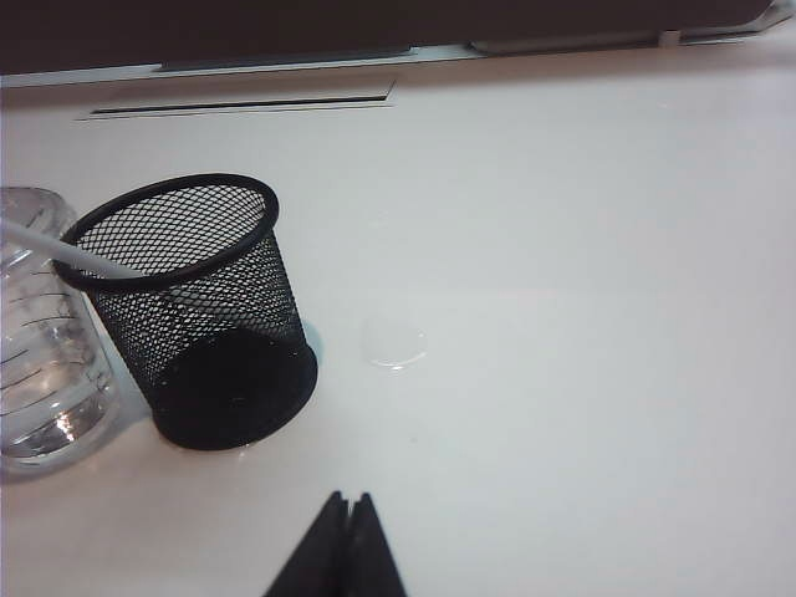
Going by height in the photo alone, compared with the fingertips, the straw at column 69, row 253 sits higher.
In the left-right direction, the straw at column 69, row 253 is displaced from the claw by 0.12 m left.
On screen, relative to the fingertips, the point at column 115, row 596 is lower.
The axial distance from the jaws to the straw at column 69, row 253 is 0.13 m.
